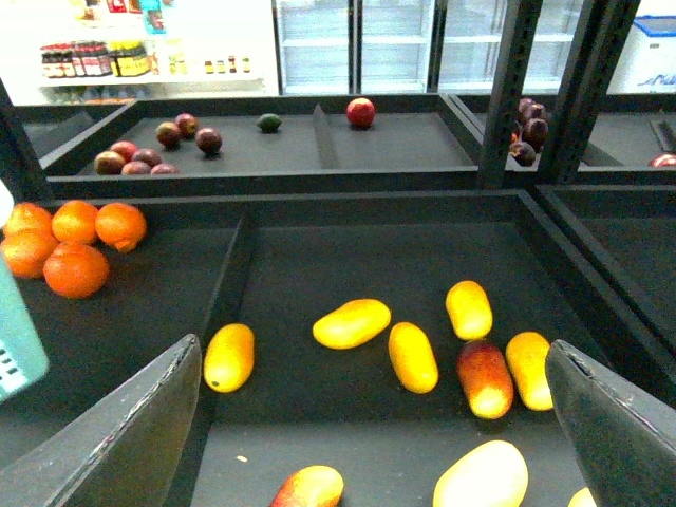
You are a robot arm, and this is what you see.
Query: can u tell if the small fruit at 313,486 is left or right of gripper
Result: Left, no doubt.
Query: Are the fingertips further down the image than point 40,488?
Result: No.
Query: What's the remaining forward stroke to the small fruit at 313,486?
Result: Approximately 18.5 cm.
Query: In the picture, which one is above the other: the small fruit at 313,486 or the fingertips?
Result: In the picture, the fingertips are above the small fruit at 313,486.
